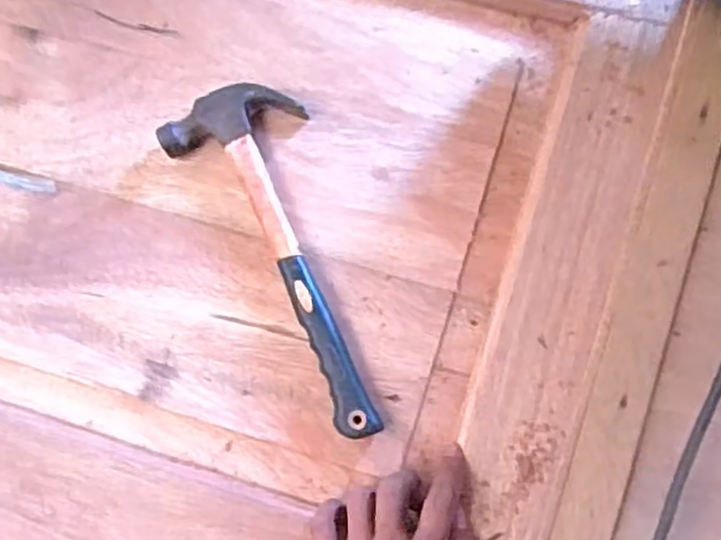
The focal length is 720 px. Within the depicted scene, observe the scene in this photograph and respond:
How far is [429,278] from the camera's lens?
0.540m

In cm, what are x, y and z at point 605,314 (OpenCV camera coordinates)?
(17.3, 3.3, 50.7)

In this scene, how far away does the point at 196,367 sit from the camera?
1.800ft

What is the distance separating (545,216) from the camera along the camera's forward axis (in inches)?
20.93

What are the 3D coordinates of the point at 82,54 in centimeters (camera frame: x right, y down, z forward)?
(-23.0, -17.7, 61.4)

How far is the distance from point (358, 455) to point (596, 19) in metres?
0.371

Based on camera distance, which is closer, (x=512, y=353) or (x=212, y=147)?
(x=512, y=353)

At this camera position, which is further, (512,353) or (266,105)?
(266,105)

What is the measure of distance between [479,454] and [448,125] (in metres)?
0.249

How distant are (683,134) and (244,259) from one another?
1.090 feet

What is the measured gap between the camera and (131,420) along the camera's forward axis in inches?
21.82

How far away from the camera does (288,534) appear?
1.648 ft

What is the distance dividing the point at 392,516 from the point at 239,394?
0.150 metres

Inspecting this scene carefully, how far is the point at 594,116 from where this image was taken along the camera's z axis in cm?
54.0

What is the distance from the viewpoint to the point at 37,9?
625 millimetres

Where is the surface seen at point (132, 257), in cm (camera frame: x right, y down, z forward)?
(-18.1, -0.9, 57.4)

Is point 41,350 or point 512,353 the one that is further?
point 41,350

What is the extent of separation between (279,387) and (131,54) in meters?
0.302

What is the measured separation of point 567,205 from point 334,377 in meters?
0.211

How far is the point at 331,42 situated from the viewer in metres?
0.586

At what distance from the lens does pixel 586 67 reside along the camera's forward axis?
548 mm
